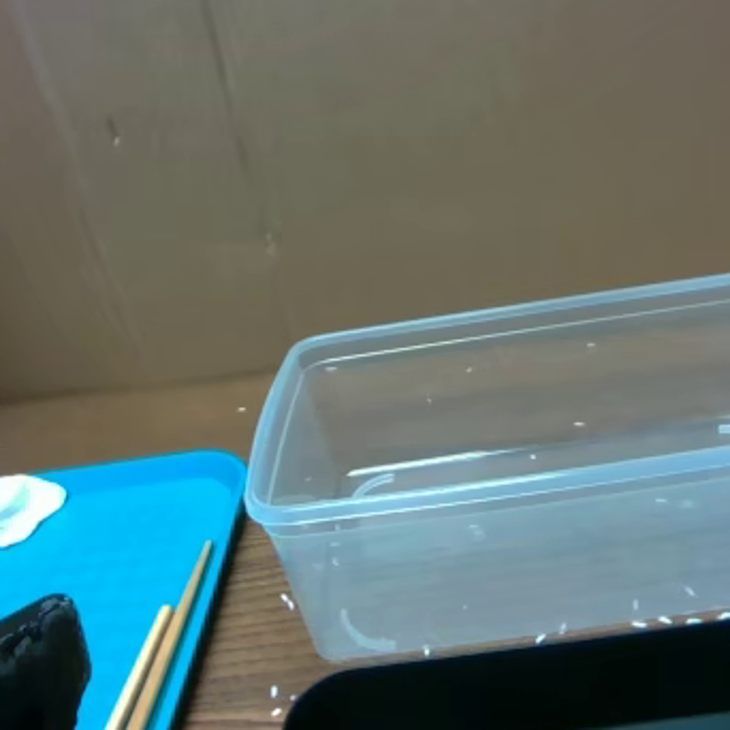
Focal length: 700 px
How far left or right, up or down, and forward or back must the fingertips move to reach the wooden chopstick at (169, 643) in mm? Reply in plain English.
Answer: To get to the wooden chopstick at (169, 643): 122 mm left, 191 mm down and 186 mm forward.
